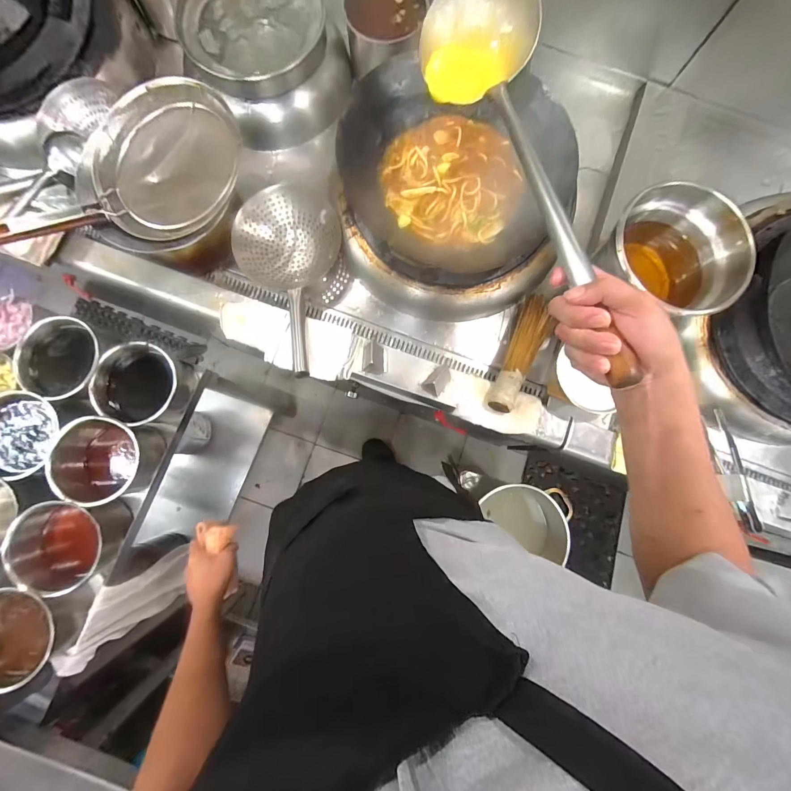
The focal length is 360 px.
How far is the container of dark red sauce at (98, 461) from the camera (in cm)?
68.6
